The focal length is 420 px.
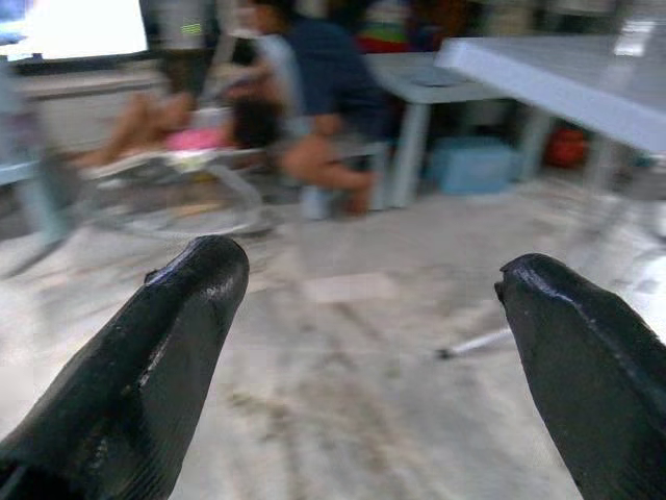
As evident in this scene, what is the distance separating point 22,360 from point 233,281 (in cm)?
115.5

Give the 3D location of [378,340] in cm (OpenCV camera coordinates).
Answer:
(11.6, 24.1, 108.5)

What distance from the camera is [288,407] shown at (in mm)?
925

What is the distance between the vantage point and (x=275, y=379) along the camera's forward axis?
38.47 inches

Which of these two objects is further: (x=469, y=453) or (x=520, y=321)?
(x=469, y=453)

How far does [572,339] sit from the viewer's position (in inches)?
2.93

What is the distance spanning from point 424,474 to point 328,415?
0.737 feet

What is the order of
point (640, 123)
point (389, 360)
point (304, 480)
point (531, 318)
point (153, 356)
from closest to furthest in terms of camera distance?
point (153, 356), point (531, 318), point (640, 123), point (304, 480), point (389, 360)

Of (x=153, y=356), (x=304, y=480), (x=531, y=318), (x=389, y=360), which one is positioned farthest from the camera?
(x=389, y=360)

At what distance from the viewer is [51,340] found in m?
1.034

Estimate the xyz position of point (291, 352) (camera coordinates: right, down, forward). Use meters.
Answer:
(-0.101, 0.261, 1.037)

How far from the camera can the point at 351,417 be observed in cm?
91.6

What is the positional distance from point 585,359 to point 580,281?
0.060ft

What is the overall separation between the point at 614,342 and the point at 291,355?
3.307ft

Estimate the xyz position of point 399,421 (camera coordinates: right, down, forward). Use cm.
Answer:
(14.4, 38.0, 91.5)

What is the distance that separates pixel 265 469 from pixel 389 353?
39.2cm

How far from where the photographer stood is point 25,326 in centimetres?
106.2

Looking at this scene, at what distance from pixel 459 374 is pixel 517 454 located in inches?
7.97

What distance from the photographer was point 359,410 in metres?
0.927

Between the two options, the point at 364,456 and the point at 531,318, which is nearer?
the point at 531,318

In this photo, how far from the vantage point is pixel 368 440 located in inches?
34.73

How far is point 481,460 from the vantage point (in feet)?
2.823

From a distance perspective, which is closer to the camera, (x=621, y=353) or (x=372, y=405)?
(x=621, y=353)
